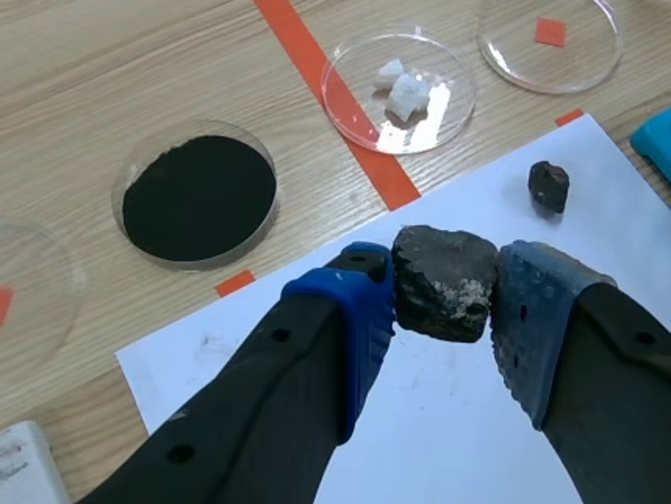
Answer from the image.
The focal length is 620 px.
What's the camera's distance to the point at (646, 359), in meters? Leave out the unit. 0.090
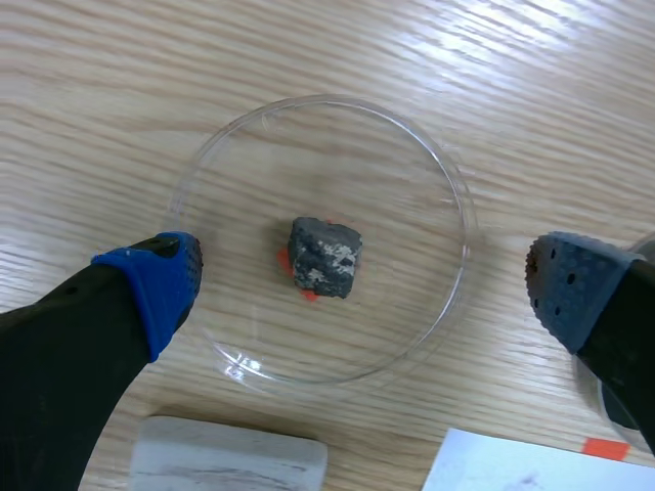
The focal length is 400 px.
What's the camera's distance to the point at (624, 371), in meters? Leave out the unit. 0.081
